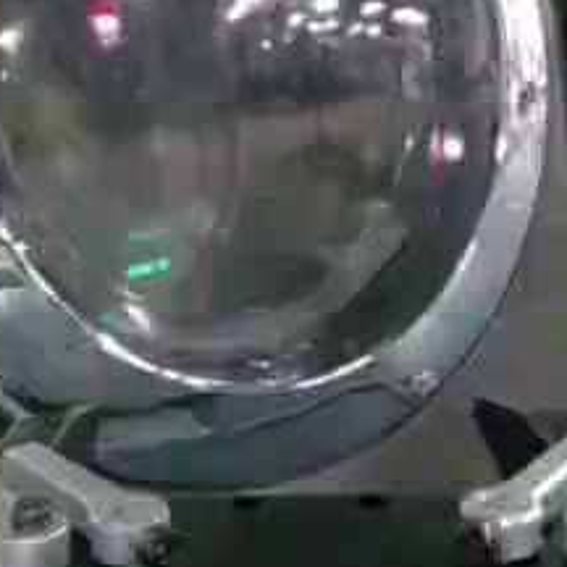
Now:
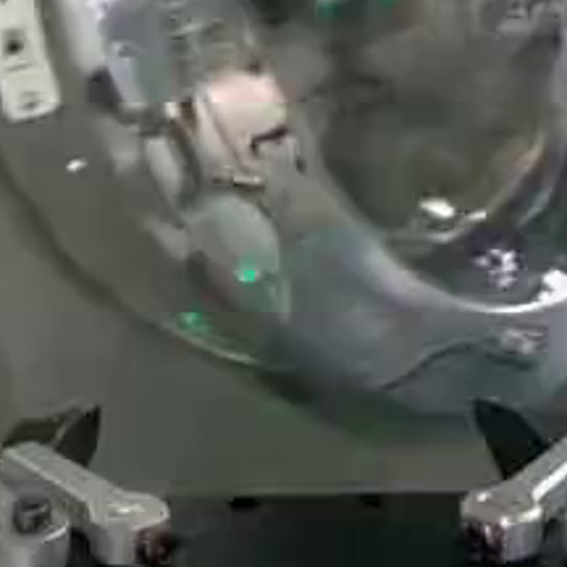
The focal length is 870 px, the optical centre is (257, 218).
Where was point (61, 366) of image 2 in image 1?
out of view
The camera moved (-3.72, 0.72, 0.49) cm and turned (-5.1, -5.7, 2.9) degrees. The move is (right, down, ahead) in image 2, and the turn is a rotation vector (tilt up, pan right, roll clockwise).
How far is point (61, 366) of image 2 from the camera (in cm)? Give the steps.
Same point in image 1: out of view, so can't triangulate
Depth by eye ≈ 49.5 cm
